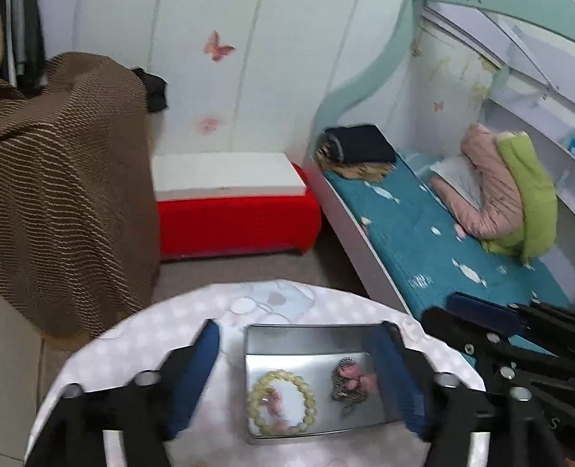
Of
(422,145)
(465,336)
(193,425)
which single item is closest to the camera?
(465,336)

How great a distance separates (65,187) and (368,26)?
1276mm

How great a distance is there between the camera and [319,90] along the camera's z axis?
114.7cm

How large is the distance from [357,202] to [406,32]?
35.38 inches

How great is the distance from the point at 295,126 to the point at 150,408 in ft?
4.319

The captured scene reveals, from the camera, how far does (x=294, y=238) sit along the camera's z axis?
125.8 cm

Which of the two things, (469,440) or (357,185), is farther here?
(357,185)

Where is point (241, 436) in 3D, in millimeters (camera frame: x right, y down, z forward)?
(-43, 179, 195)

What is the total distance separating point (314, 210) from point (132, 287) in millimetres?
797

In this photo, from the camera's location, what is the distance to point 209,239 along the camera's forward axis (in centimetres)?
110.8

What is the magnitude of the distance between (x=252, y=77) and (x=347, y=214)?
70.2 centimetres

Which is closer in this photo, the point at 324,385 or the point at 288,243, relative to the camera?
the point at 324,385

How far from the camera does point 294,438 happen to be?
0.161m

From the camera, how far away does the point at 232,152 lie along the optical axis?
1242mm

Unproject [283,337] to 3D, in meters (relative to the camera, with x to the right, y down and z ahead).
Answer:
(-0.004, 0.090, 0.229)

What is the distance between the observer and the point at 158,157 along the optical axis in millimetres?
1109

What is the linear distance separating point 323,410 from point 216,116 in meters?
1.173

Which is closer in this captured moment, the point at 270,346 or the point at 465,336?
the point at 465,336

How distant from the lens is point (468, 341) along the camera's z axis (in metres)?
0.110

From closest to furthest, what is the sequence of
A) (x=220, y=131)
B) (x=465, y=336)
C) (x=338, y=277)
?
(x=465, y=336) < (x=220, y=131) < (x=338, y=277)

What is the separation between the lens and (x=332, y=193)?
3.731ft

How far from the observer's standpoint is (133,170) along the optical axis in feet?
2.186

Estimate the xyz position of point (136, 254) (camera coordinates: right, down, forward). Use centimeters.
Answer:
(-42.2, 5.2, 68.8)
